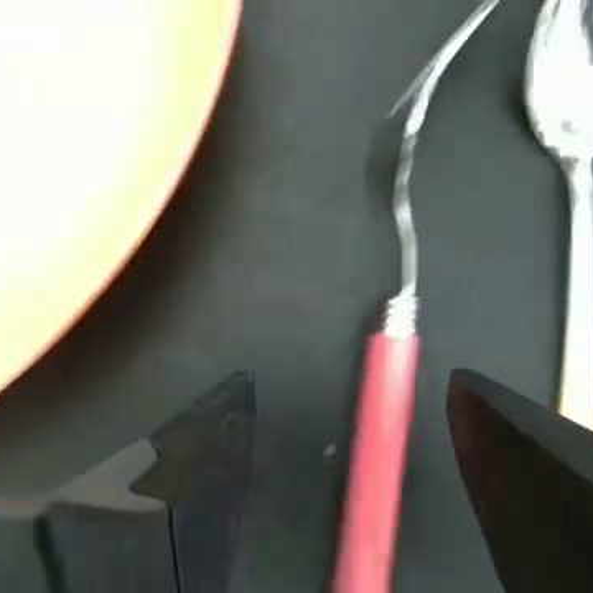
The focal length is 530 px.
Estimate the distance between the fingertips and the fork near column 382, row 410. 0.025 m
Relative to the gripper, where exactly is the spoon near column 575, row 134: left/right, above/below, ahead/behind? 0.066 m to the right, 0.047 m up, 0.056 m forward
